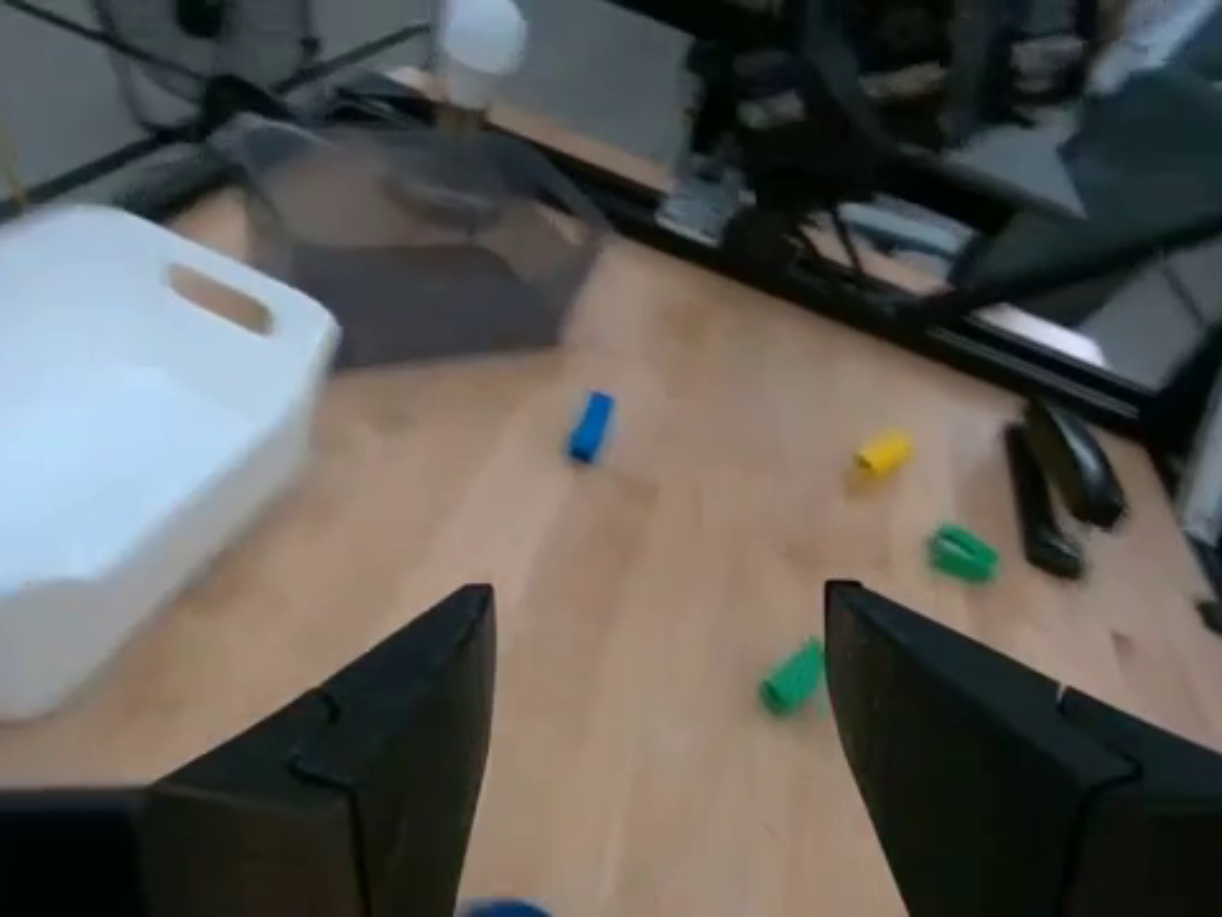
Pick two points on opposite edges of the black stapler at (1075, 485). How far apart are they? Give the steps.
Actual span ≈ 6.1 cm
Edge pixels: (1017, 496), (1117, 478)
Span in the image = √((1117 − 1017)² + (496 − 478)²) = 102 px
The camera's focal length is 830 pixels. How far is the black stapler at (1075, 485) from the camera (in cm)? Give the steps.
Distance from the camera = focal length × actual span / span in the image = 830 × 6.1 / 102 = 49.6 cm
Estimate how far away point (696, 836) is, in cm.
31.8
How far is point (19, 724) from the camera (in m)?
0.28
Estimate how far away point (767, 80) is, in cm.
45.5
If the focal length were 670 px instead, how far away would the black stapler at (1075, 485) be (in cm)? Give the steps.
Distance from the camera = focal length × actual span / span in the image = 670 × 6.1 / 102 = 40.1 cm
